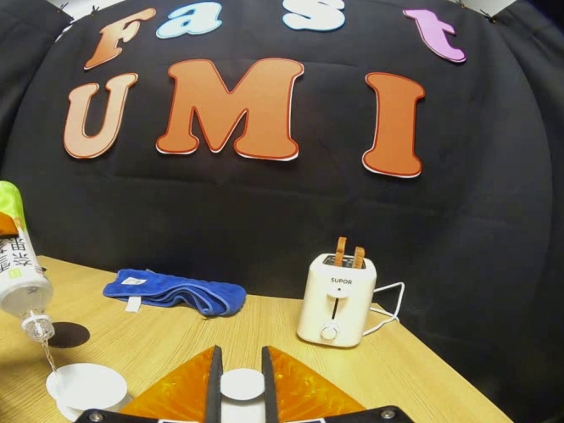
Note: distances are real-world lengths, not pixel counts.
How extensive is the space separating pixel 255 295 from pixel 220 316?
0.16m

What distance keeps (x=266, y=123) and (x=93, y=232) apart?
59.4 cm

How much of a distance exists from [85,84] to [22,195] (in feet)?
1.65

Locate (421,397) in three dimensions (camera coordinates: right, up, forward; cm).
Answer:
(21.2, -28.0, 25.2)

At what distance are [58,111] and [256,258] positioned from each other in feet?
2.84

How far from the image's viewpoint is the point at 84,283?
1.837 ft

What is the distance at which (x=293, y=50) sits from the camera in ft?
1.98

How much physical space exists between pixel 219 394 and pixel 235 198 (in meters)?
0.56

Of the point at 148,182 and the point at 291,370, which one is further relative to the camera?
the point at 148,182

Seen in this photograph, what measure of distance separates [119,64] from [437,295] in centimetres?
120.1

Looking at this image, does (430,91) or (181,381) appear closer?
(181,381)

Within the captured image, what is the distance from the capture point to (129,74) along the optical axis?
631mm

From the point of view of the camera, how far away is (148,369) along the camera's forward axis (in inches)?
11.27

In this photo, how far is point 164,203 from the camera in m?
0.64

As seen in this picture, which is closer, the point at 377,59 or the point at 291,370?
the point at 291,370

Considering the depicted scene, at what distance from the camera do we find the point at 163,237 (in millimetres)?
652

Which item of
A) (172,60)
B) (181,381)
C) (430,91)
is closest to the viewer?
(181,381)

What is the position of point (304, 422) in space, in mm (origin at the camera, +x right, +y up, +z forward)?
(12, -80, 66)

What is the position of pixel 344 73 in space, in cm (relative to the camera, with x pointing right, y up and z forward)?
(17.0, 38.9, 58.6)

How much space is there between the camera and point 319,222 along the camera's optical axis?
0.63 metres

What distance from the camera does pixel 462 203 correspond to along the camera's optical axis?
0.56m

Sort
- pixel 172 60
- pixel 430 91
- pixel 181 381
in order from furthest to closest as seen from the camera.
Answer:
pixel 172 60, pixel 430 91, pixel 181 381

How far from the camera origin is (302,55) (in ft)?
1.97
